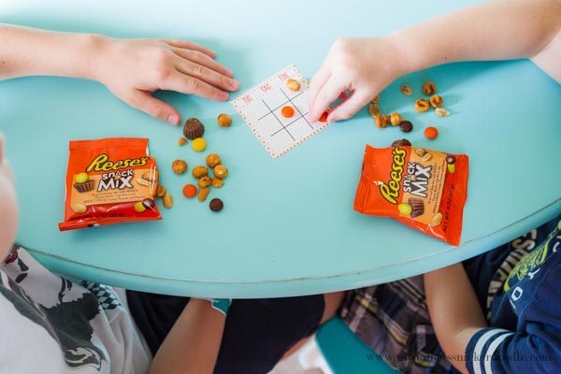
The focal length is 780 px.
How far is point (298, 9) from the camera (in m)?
0.962
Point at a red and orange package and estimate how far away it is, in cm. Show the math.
Pixel: (415, 189)
Edge pixels: (362, 171), (463, 205)
Size in the image = sqrt((463 - 362)^2 + (205 - 171)^2) = 107 px
True size: about 11.5 cm
Depth = focal length * true size / size in the image = 780 * 11.5 / 107 = 83.8 cm
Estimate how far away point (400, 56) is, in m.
0.899
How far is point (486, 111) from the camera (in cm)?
89.1
